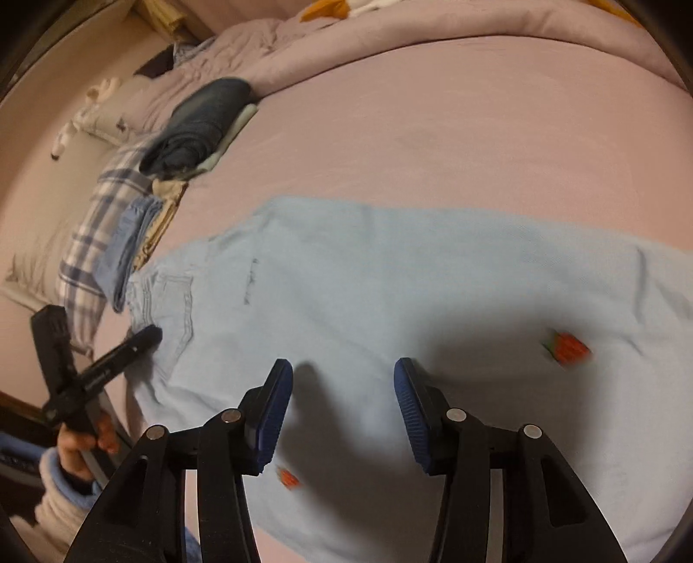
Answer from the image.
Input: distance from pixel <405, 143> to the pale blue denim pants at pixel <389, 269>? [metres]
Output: Approximately 0.105 m.
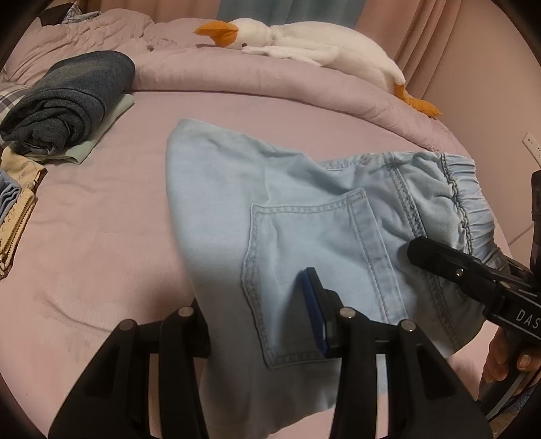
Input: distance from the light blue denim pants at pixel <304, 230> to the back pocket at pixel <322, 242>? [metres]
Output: Approximately 0.015 m.
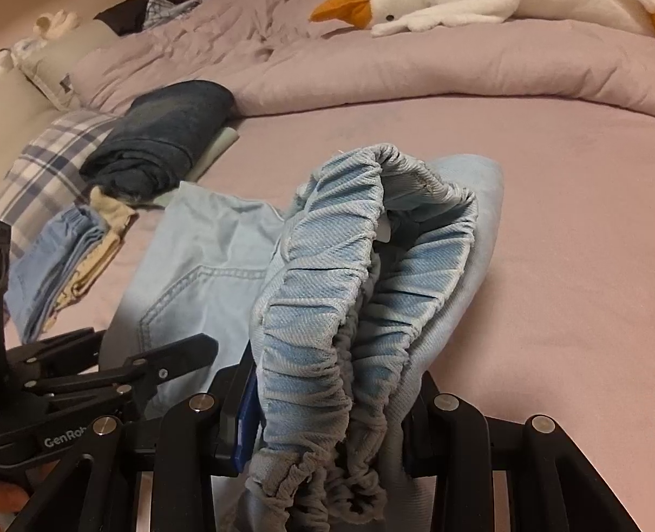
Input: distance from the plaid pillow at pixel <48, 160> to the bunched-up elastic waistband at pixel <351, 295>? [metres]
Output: Approximately 0.706 m.
